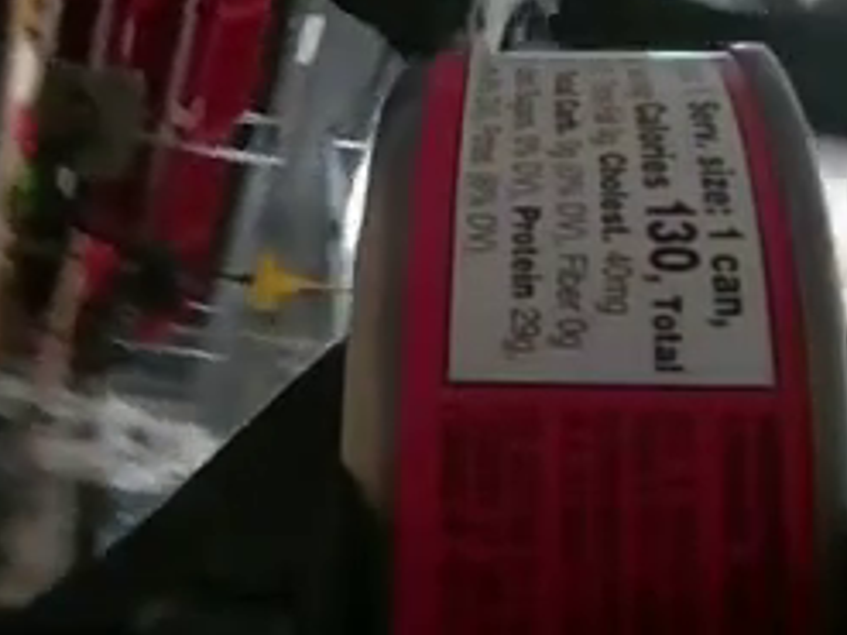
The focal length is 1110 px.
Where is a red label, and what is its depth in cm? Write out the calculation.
Pixel: (608, 564)
Opposite edges: (399, 434), (810, 434)
Apparent size = 810 - 399 = 411 px
Actual size ≈ 2.8 cm
Distance from the camera = focal length * actual size / apparent size = 1110 * 2.8 / 411 = 7.6 cm
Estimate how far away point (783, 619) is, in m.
0.072
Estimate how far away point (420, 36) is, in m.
0.514
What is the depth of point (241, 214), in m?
4.521
